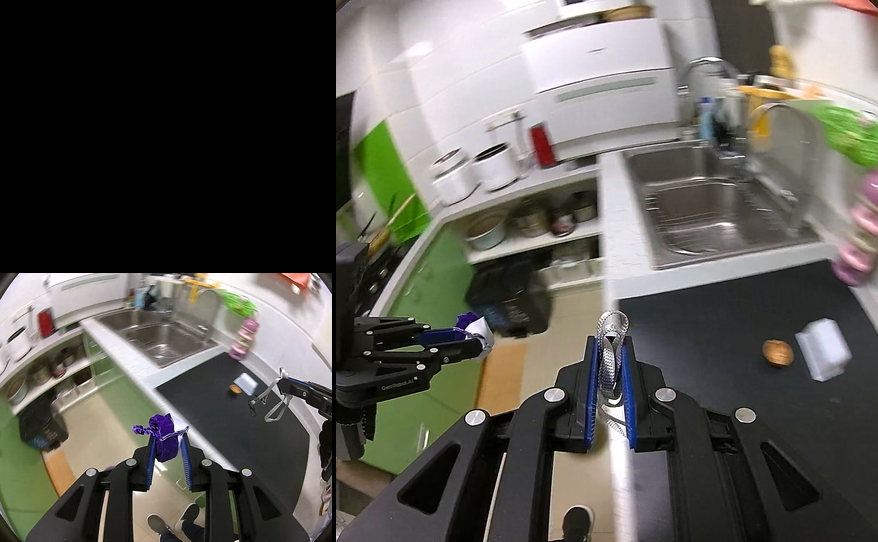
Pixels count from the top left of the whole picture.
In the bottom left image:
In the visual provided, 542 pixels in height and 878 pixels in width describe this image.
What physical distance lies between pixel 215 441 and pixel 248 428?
0.126 metres

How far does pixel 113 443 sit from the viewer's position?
1.054m

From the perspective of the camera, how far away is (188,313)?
66.4 centimetres

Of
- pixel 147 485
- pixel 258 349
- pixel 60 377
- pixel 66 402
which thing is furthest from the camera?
pixel 66 402

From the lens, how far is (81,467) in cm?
88.1

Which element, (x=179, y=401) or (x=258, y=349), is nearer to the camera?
(x=179, y=401)

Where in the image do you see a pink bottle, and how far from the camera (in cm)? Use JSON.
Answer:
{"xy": [245, 337], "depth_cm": 43.8}

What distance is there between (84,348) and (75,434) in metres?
0.851

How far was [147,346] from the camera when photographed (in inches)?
27.75

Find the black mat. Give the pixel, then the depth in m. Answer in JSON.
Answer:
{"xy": [232, 420], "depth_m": 0.340}

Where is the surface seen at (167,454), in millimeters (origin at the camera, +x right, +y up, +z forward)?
(2, -42, 114)

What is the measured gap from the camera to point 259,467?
0.266 metres

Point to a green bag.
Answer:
[239,303]

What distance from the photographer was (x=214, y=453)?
28.2cm

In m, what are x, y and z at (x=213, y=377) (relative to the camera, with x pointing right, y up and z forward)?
(0.164, 0.102, 0.432)

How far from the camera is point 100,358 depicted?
604 mm

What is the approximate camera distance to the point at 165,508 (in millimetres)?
806

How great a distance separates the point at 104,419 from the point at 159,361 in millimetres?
963

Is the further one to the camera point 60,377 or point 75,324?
point 60,377

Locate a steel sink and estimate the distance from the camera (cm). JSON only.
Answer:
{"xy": [167, 339], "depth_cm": 70.7}

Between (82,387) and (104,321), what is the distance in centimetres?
68.2

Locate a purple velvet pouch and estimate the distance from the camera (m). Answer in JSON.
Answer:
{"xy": [166, 438], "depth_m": 0.110}
